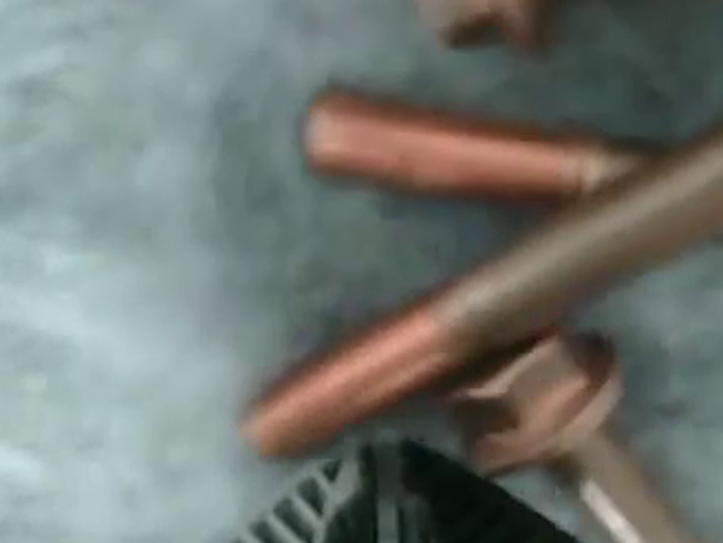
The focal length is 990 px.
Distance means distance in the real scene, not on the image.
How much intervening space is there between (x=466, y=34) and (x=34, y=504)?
73mm

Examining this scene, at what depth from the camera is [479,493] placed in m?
0.113

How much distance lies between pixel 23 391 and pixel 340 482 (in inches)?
1.48

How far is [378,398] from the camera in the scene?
0.109m

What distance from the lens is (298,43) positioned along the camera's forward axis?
109mm

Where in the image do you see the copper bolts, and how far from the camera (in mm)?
(664,210), 98 mm

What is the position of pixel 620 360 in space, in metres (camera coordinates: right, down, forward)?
(0.030, 0.010, 0.114)

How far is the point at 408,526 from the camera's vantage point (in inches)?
4.40

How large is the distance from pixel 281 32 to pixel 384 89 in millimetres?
12

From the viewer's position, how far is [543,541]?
4.13 inches

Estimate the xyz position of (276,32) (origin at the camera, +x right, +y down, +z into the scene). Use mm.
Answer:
(-9, -25, 109)

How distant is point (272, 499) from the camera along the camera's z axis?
0.110 m

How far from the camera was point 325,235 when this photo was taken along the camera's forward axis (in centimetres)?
11.3

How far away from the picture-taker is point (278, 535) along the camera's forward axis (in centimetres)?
10.5

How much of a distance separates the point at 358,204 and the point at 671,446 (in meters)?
0.047
